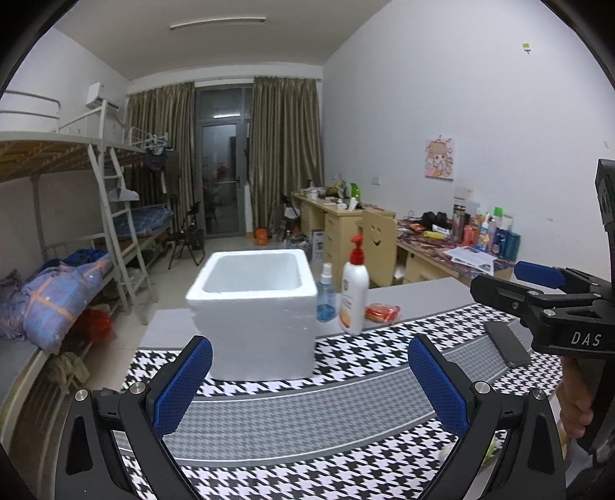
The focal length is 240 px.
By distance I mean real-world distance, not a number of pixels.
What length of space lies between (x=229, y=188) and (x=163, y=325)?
11.774ft

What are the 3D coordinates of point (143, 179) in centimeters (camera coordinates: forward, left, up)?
(290.0, 264.2, 140.1)

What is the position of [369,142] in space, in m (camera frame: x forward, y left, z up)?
(2.250, -0.651, 1.360)

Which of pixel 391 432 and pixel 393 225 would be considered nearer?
pixel 391 432

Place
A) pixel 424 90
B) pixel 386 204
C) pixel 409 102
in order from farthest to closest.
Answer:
pixel 386 204 → pixel 409 102 → pixel 424 90

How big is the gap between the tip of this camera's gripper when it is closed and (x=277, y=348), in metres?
0.21

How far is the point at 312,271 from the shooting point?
259.0cm

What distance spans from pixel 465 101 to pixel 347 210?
4.424ft

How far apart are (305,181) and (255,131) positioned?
1177mm

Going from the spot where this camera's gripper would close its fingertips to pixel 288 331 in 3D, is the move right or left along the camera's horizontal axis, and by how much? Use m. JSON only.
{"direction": "left", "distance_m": 0.028}

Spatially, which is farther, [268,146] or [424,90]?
[268,146]

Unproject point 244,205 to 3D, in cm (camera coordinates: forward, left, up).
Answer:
(374.5, 107.7, 102.7)

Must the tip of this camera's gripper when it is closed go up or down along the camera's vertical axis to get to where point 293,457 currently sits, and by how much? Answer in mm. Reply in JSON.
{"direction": "down", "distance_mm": 200}

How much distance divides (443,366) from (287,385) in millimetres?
313

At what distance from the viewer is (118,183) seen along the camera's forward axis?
1379 mm

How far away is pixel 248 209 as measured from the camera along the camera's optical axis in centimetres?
374.5

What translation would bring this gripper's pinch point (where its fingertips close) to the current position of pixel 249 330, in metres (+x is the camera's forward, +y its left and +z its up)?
(0.171, 0.080, -0.049)

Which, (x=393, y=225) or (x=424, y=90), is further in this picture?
(x=424, y=90)

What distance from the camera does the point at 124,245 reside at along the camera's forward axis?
1819mm

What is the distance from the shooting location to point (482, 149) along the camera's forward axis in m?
1.01

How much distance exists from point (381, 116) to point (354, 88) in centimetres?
78.8

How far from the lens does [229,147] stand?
10.961 ft

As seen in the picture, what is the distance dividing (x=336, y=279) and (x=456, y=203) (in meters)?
1.25

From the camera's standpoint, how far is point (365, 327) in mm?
484

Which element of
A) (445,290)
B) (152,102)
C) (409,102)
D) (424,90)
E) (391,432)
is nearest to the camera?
(391,432)

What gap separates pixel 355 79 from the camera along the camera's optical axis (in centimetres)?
220.0

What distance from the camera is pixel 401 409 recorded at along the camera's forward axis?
289mm
